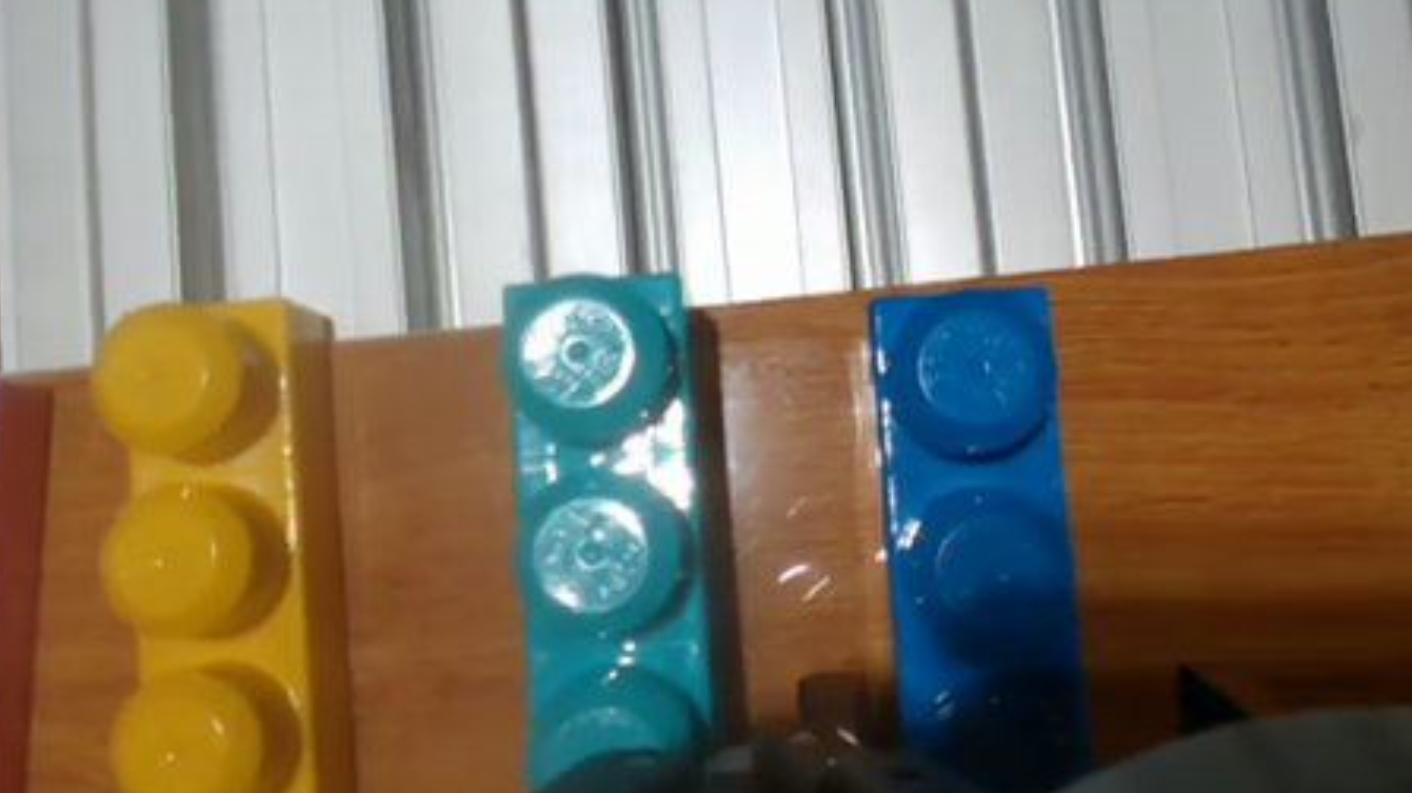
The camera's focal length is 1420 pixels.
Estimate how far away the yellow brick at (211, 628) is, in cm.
26.0
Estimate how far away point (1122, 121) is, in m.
0.29
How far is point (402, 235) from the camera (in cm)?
28.9
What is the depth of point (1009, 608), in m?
0.23
